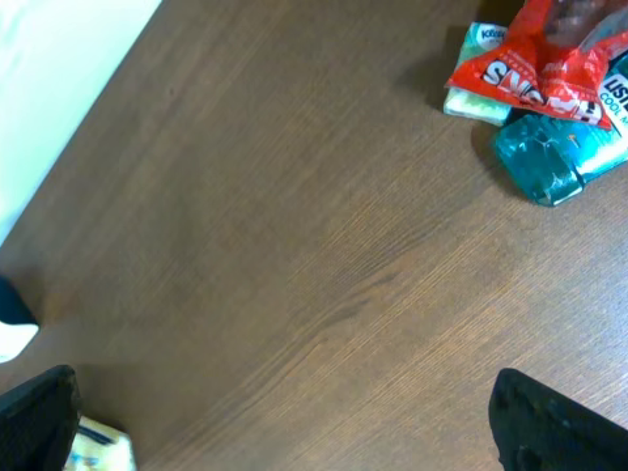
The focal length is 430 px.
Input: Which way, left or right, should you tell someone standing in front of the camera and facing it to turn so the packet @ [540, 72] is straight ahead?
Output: left
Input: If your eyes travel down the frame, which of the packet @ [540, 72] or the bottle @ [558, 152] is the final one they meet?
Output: the bottle
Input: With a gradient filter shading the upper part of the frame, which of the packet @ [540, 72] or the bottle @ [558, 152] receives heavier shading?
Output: the packet
